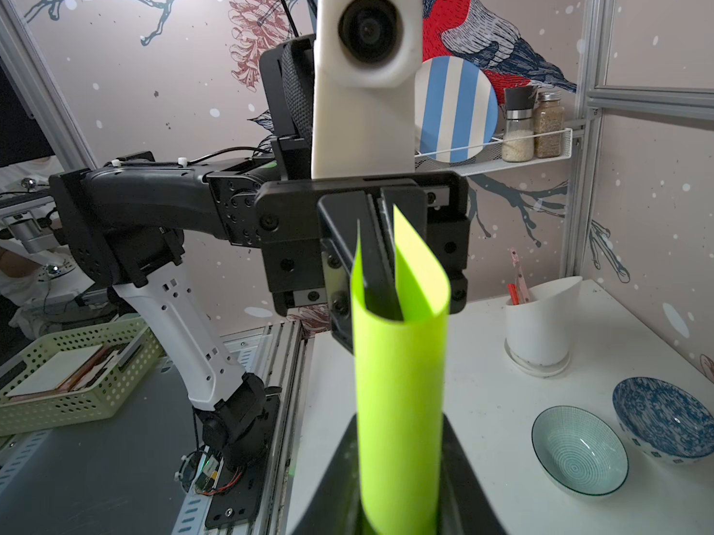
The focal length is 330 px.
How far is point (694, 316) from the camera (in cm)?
58.1
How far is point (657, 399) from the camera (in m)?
0.499
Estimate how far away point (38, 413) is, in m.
0.627
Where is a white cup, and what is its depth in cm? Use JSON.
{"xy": [541, 321], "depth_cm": 54.3}
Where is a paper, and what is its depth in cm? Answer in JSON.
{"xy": [396, 453], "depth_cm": 5.7}
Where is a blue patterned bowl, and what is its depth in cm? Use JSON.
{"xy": [670, 425], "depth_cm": 48.0}
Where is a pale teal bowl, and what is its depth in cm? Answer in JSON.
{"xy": [580, 451], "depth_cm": 45.4}
